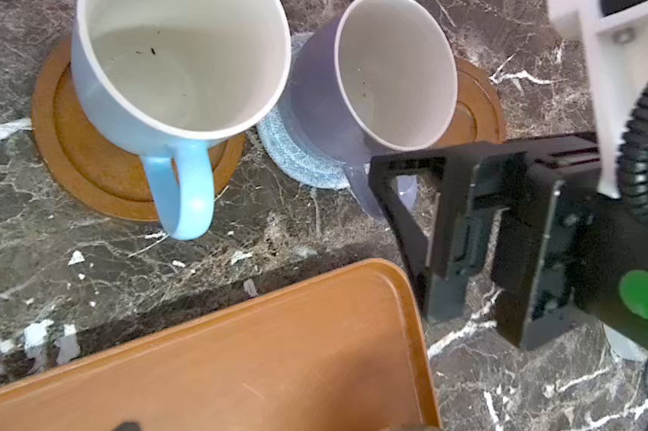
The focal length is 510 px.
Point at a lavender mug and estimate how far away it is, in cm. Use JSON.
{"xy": [342, 122], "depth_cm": 27.7}
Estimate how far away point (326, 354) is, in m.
0.334
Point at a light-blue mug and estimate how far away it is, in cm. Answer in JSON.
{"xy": [180, 31], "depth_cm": 27.7}
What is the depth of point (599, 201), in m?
0.182
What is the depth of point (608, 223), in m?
0.179
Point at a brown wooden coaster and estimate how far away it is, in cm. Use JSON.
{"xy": [95, 170], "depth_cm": 26.7}
